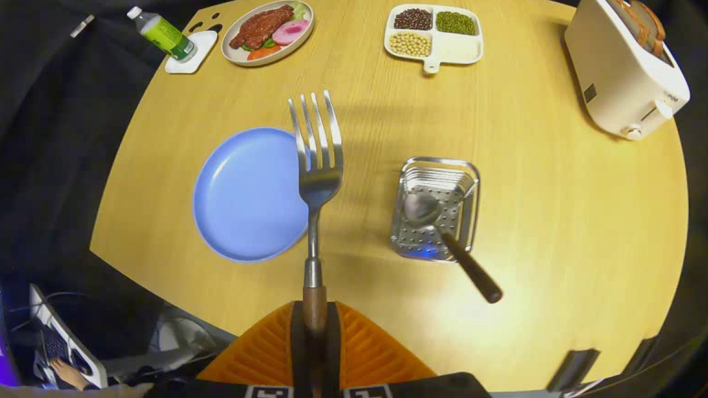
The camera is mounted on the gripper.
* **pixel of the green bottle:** (x=163, y=33)
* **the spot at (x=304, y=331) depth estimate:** 0.112 m
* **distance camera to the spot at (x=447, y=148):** 0.366 m
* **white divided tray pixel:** (x=434, y=37)
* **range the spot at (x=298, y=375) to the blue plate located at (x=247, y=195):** 0.361 m
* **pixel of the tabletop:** (x=549, y=233)
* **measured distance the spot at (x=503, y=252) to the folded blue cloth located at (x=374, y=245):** can't see any folded blue cloth
